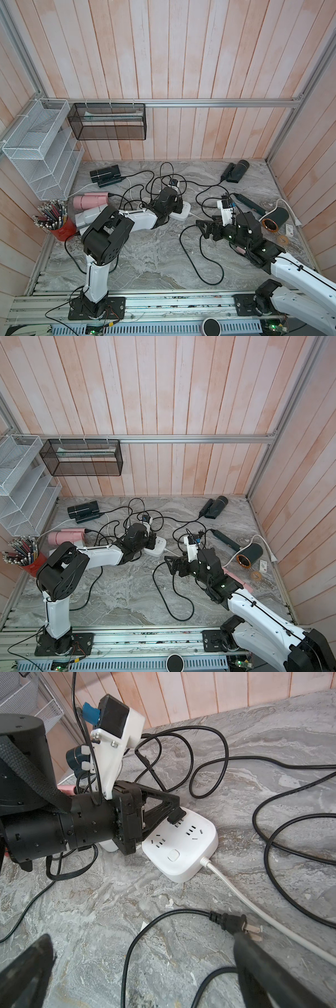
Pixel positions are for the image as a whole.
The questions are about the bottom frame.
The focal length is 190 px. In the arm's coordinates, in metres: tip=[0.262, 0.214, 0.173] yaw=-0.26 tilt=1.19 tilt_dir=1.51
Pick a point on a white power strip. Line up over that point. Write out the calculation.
White power strip: at (180, 852)
Where the gripper would land: (210, 975)
Gap right in the picture: about -0.010 m
Gap up in the picture: about 0.134 m
Picture right, in the arm's axes = (cos(yaw), sin(yaw)) = (cos(-0.26), sin(-0.26)) = (0.966, -0.257)
Picture up, in the arm's axes = (-sin(yaw), cos(yaw)) = (0.257, 0.966)
Move = gap right * picture right + gap up * picture up = -0.010 * (0.966, -0.257) + 0.134 * (0.257, 0.966) = (0.025, 0.132) m
New position = tip + move = (0.262, 0.214) + (0.025, 0.132) = (0.287, 0.346) m
Length of the move = sqrt(0.025^2 + 0.132^2) = 0.134 m
Already lined up (within 0.02 m)? 0.134 >= 0.02, so no
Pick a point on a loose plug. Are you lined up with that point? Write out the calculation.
Loose plug: at (232, 923)
Where the gripper would land: (210, 975)
Gap right in the picture: about 0.036 m
Gap up in the picture: about 0.041 m
Picture right, in the arm's axes = (cos(yaw), sin(yaw)) = (cos(-0.26), sin(-0.26)) = (0.966, -0.257)
Picture up, in the arm's axes = (-sin(yaw), cos(yaw)) = (0.257, 0.966)
Move = gap right * picture right + gap up * picture up = 0.036 * (0.966, -0.257) + 0.041 * (0.257, 0.966) = (0.045, 0.030) m
New position = tip + move = (0.262, 0.214) + (0.045, 0.030) = (0.307, 0.244) m
Length of the move = sqrt(0.045^2 + 0.030^2) = 0.054 m
Lined up (within 0.02 m)? 0.054 >= 0.02, so no
